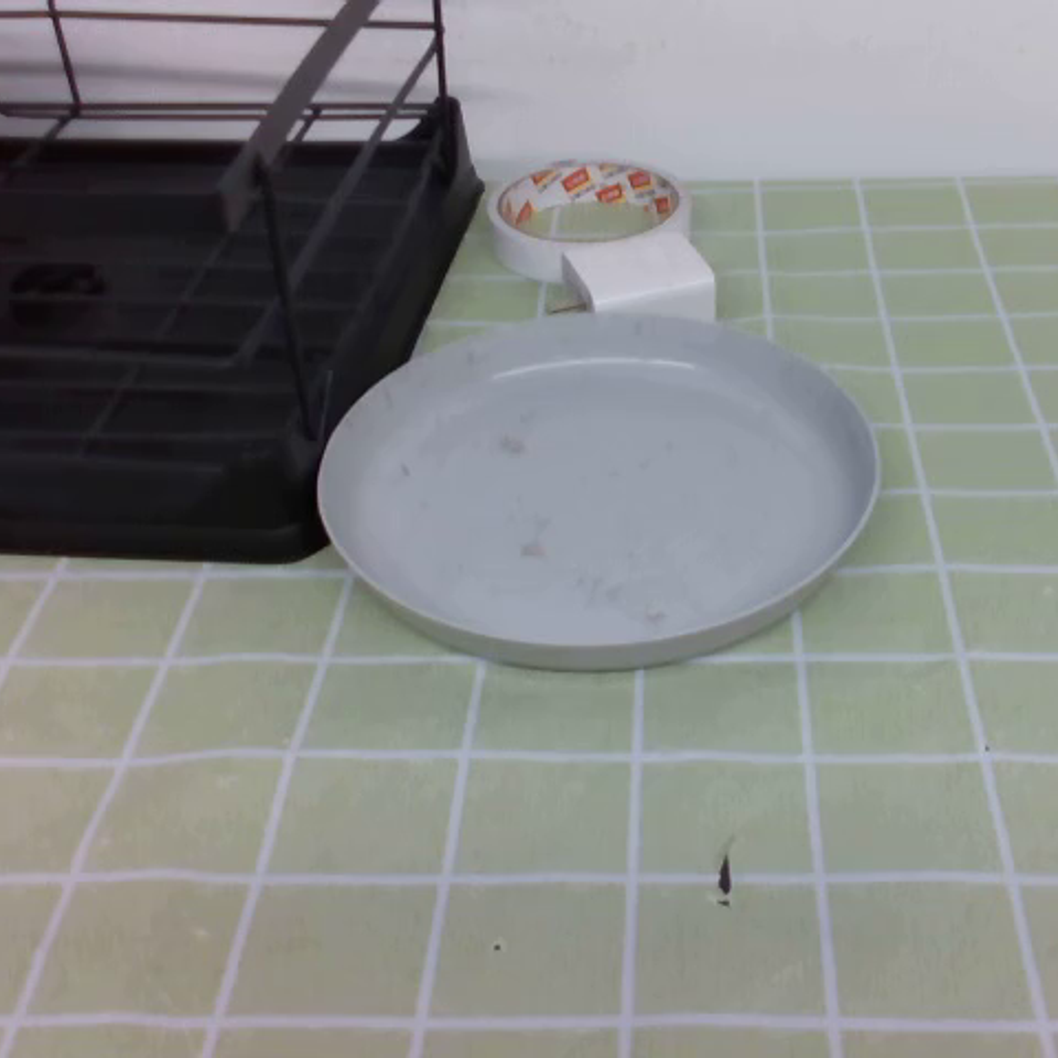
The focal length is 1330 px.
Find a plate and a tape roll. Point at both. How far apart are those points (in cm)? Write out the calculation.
Plate: pixel (580, 490), depth ≈ 47.8 cm
Tape roll: pixel (556, 186), depth ≈ 65.4 cm
Gap across the image ≈ 15.9 cm
Depth gap = 65.4 - 47.8 = 17.6 cm
Total distance = sqrt(gap across the image^2 + depth gap^2) = sqrt(15.9^2 + 17.6^2) = 23.7 cm
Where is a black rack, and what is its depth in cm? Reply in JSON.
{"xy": [179, 307], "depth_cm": 55.2}
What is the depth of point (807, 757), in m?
0.38
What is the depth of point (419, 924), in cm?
34.2
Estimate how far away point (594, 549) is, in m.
0.45
